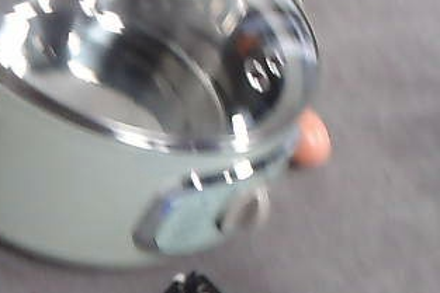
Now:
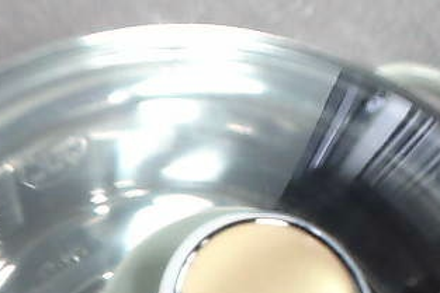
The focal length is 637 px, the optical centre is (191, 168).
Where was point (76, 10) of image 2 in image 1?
out of view
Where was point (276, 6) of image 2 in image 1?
out of view
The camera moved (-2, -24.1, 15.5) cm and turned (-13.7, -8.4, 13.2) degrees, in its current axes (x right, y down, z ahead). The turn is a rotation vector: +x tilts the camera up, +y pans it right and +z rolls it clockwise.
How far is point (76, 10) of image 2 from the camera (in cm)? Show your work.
In image 1: out of view, so can't triangulate
Depth ~ 40.8 cm
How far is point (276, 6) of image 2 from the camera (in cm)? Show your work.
In image 1: out of view, so can't triangulate
Depth ~ 43.6 cm
